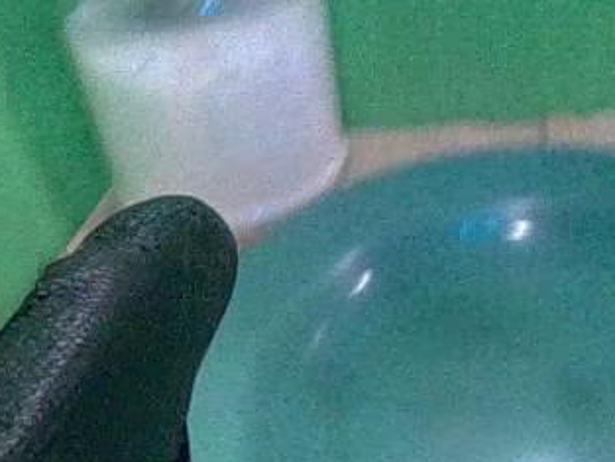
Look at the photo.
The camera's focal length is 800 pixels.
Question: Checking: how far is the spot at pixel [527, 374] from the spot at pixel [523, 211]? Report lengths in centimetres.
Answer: 7.9 cm

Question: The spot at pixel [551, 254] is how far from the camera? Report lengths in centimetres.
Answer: 30.6 cm

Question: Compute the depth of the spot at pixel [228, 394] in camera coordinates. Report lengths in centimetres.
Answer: 25.4 cm

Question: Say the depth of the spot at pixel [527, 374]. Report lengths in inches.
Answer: 10.4 in

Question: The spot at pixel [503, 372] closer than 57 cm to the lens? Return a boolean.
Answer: true

